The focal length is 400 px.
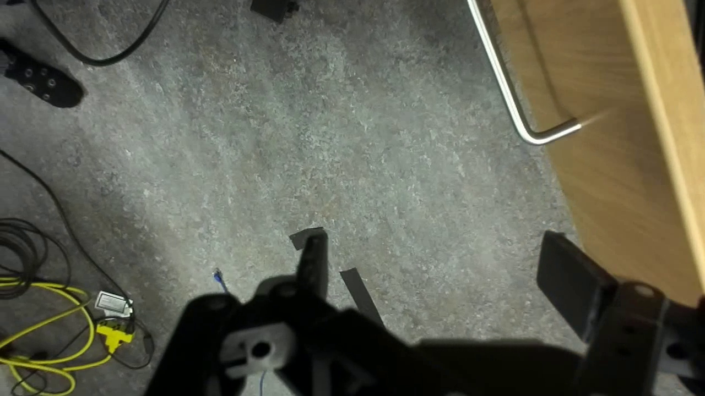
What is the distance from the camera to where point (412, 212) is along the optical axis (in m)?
1.08

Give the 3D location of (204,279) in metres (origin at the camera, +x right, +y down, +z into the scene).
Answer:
(-0.441, 0.238, 1.191)

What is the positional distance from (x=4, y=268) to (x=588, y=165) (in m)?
1.53

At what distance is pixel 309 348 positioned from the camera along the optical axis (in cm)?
9.7

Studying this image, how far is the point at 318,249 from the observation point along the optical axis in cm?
14.3

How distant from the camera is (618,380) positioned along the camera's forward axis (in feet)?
0.24

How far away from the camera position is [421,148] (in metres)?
1.02

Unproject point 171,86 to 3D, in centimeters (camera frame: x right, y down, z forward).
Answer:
(-45.0, -27.8, 99.6)

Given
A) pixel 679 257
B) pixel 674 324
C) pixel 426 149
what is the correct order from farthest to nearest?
pixel 426 149 → pixel 679 257 → pixel 674 324

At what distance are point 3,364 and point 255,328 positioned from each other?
1.74 m

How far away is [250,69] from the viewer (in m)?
0.97

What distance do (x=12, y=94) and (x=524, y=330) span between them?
5.020ft

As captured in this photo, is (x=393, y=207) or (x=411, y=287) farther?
(x=411, y=287)

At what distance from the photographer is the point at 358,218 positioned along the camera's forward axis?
1.09 metres

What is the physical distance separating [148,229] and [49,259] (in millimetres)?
337

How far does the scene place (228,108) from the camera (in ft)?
3.31

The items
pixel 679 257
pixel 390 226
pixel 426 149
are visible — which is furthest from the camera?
pixel 390 226

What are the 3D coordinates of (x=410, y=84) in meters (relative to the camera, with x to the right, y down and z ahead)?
(0.134, -0.272, 0.964)

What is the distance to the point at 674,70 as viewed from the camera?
0.494 feet

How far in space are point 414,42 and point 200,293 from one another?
0.93 meters

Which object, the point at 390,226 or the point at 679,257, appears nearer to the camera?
the point at 679,257

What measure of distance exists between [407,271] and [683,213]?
994 mm

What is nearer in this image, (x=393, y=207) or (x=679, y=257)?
(x=679, y=257)
